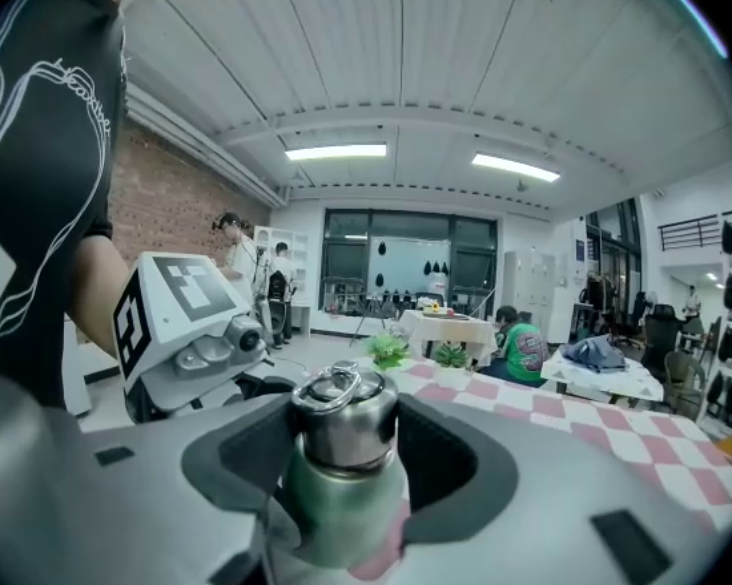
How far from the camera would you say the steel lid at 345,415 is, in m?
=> 0.08
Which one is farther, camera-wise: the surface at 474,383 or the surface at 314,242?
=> surface at 314,242
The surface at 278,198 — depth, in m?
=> 3.20
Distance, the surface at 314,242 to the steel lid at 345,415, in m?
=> 3.90
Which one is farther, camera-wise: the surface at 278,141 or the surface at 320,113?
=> surface at 278,141
